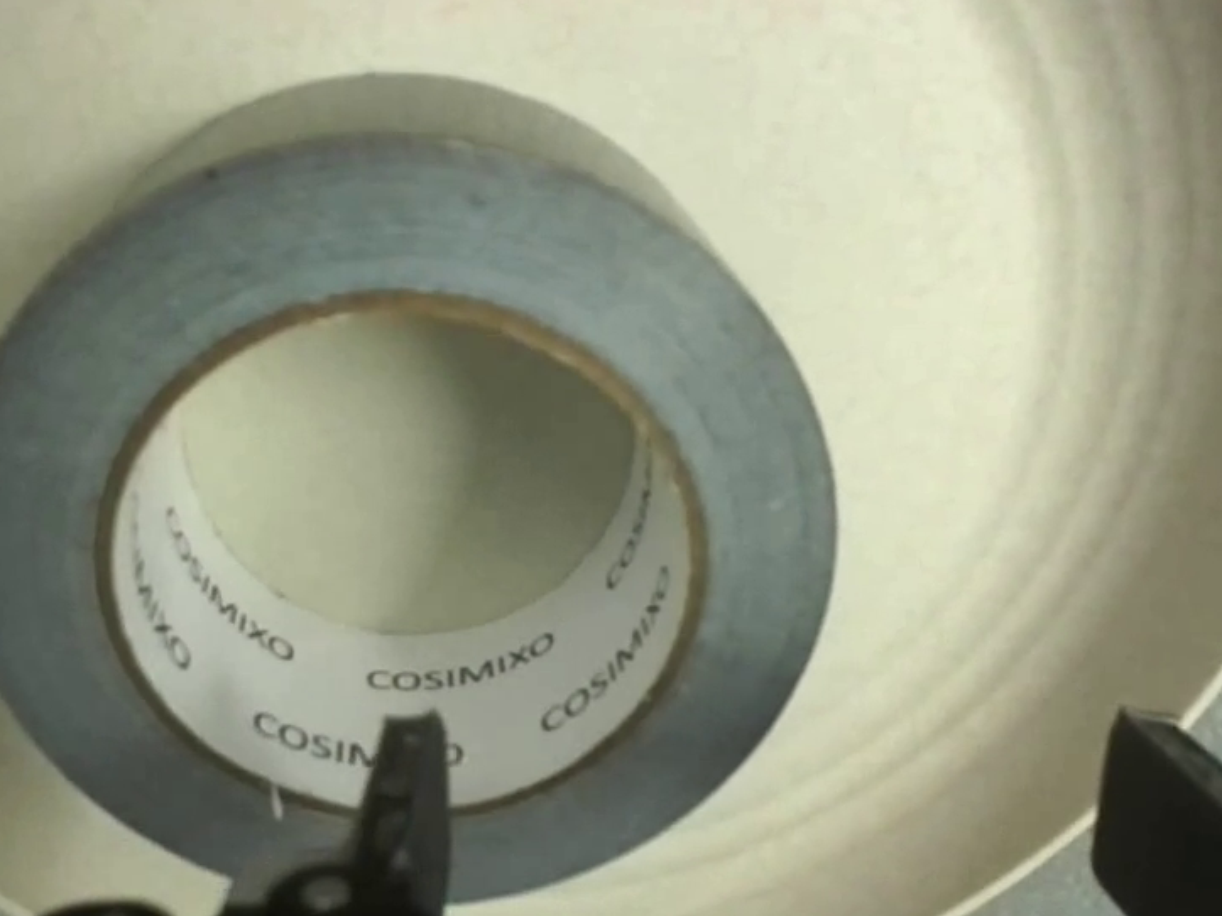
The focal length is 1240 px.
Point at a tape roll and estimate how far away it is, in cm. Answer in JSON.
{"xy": [611, 695], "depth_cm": 18.9}
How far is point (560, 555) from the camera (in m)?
0.225
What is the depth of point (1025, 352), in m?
0.216
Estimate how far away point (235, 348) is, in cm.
14.8
